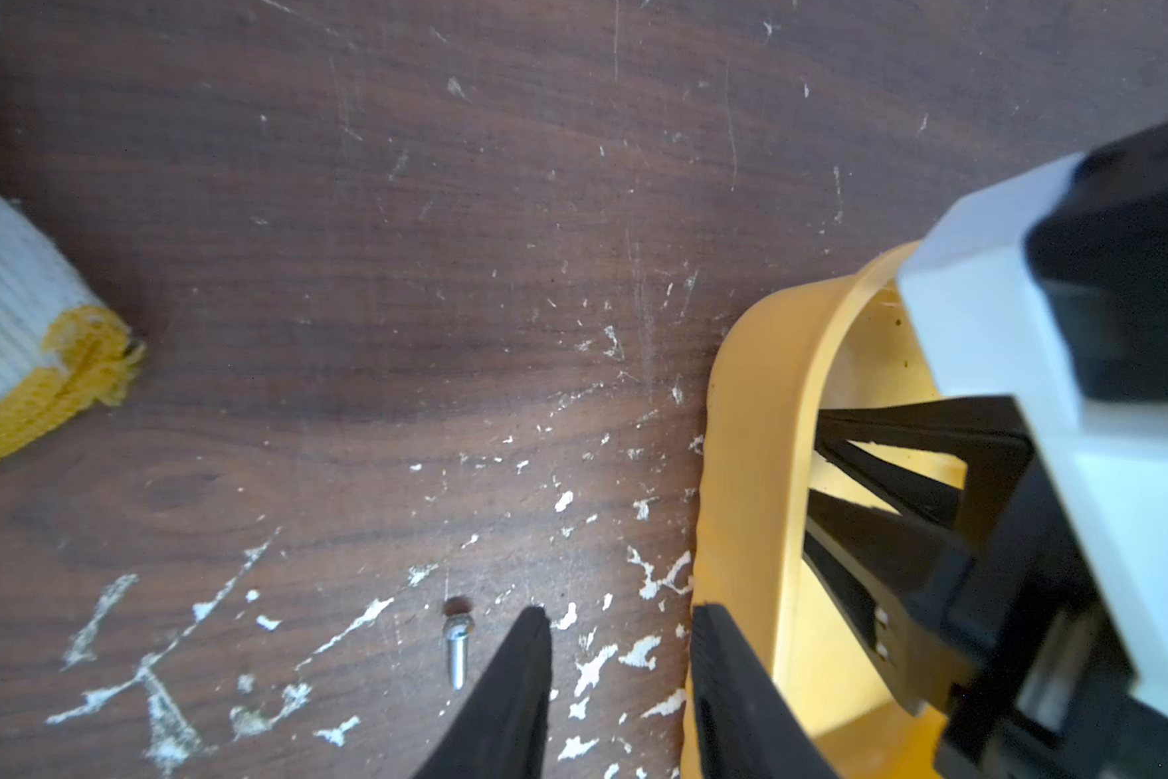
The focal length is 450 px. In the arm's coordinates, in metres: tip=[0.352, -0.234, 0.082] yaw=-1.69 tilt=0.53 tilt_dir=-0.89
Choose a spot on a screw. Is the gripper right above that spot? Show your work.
Screw: pixel (458, 627)
Where the gripper would land: (542, 509)
Error right in the image ≈ -0.029 m
Error up in the image ≈ -0.032 m
Image right, in the arm's axes = (cos(yaw), sin(yaw)) = (cos(-1.69), sin(-1.69)) = (-0.119, -0.993)
Image up, in the arm's axes = (-sin(yaw), cos(yaw)) = (0.993, -0.119)
Move = error right × image right + error up × image up = -0.029 × (-0.119, -0.993) + (-0.032) × (0.993, -0.119) = (-0.028, 0.033) m
Goal = tip + move = (0.352, -0.234) + (-0.028, 0.033) = (0.324, -0.201) m
Distance to move = √((-0.028)² + 0.033²) = 0.043 m
Lined up (within 0.02 m)? 0.043 ≥ 0.02, so no
